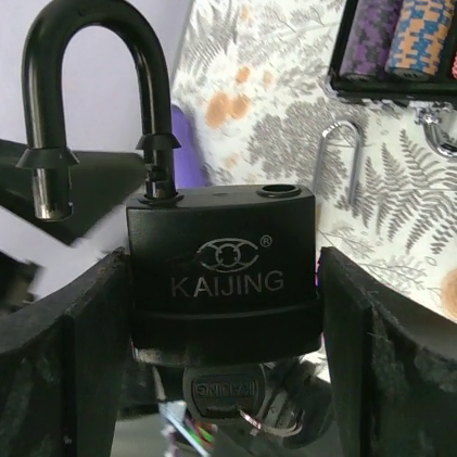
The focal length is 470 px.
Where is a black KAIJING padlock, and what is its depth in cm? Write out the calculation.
Position in the image: (223, 248)
Edge pixels: (133, 279), (313, 272)
Span in the image = √((313 − 133)² + (279 − 272)²) = 180 px
True span ≈ 4.9 cm
Distance from the camera = focal length × true span ÷ span in the image = 470 × 4.9 ÷ 180 = 12.8 cm
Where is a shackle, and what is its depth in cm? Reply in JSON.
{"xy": [88, 7], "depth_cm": 10.5}
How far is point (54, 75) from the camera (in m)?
0.10
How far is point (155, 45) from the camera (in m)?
0.12
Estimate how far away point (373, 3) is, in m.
0.37
